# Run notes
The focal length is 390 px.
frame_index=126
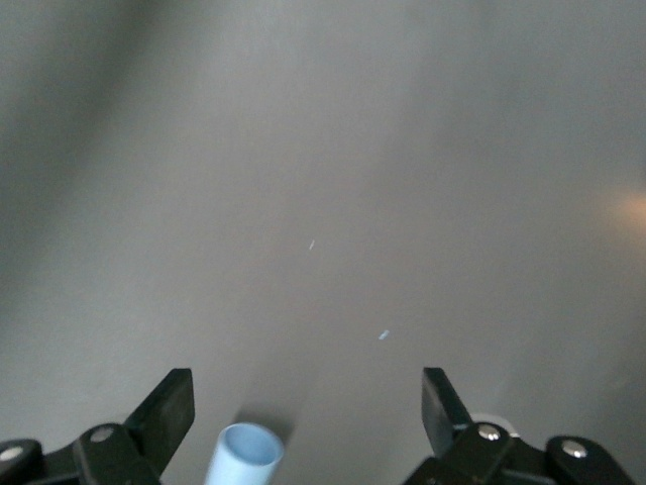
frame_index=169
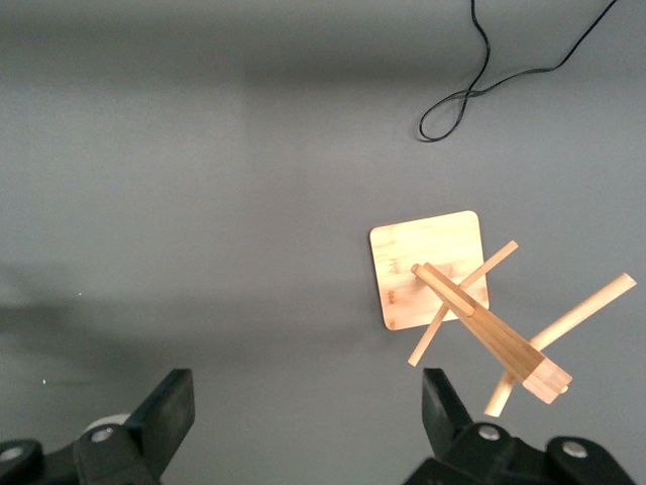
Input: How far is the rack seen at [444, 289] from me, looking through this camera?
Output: approx. 0.353m
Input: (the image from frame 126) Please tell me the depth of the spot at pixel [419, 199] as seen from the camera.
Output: approx. 0.543m
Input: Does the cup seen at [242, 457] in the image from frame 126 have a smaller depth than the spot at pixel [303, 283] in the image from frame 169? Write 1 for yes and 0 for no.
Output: 1
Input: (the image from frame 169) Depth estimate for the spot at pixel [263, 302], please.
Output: approx. 0.603m
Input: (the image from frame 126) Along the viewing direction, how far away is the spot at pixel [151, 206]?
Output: approx. 0.494m
